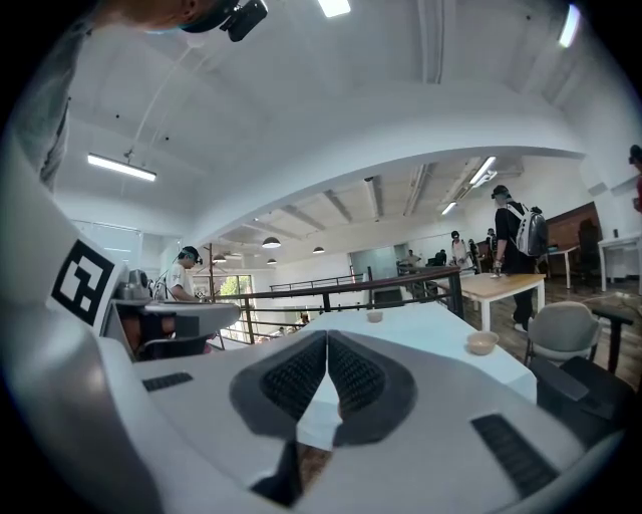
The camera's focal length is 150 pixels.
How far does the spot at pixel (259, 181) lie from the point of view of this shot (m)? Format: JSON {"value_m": 1.975}
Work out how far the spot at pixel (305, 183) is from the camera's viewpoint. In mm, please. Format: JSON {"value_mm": 1638}
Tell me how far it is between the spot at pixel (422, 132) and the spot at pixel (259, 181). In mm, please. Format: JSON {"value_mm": 2169}
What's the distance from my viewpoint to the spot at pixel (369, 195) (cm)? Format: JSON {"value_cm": 471.6}
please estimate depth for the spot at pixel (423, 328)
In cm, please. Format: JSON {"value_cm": 65.5}
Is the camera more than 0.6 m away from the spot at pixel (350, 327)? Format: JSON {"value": true}
